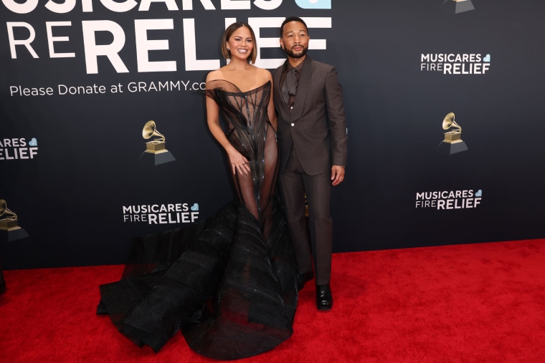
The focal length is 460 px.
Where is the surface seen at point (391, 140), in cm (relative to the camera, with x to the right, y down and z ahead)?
(97, -33, 375)

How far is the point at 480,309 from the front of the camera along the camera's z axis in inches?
114

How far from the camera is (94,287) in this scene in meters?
3.36

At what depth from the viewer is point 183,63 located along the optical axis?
3.43 m

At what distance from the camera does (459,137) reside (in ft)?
12.6

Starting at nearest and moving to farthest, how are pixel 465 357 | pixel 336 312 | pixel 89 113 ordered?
pixel 465 357 < pixel 336 312 < pixel 89 113

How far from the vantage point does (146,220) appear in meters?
3.70

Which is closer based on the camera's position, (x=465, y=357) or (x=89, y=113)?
(x=465, y=357)

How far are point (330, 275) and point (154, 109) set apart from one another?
1.79 metres

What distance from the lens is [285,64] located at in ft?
9.87

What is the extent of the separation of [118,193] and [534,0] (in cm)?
365

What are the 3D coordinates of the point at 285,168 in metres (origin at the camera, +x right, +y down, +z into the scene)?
(0.08, -0.09, 3.08)

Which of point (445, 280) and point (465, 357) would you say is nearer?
point (465, 357)

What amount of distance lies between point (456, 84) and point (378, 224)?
1.30 metres

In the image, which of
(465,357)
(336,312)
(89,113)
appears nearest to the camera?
(465,357)

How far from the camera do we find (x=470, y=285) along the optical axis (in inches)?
128

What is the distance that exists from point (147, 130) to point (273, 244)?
1314 mm

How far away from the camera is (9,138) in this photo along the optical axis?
3467 mm

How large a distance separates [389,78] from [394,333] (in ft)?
6.42

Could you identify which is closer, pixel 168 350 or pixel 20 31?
pixel 168 350

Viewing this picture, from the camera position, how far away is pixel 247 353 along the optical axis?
2.50 meters

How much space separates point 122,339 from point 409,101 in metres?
2.71

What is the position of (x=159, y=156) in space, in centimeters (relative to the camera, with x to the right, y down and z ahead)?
(-88, -20, 360)
